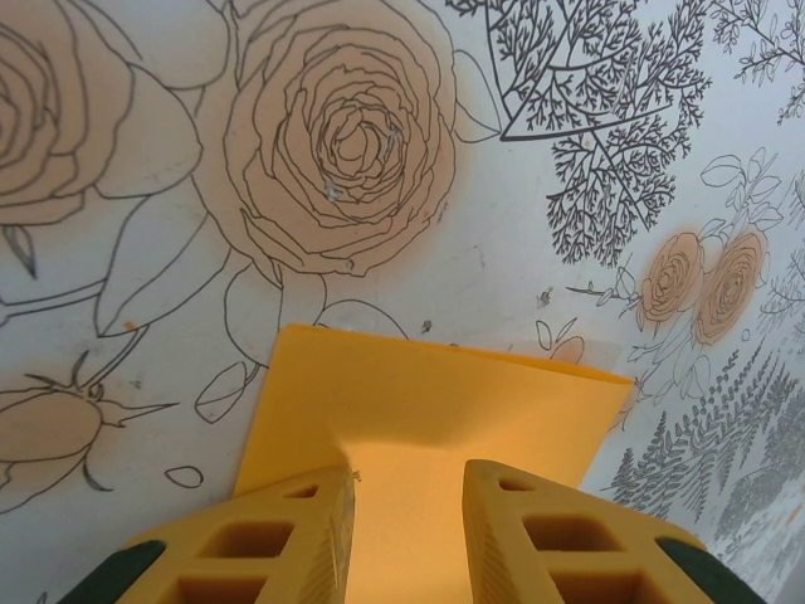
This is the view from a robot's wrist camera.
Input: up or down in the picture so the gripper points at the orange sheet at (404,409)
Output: Up.
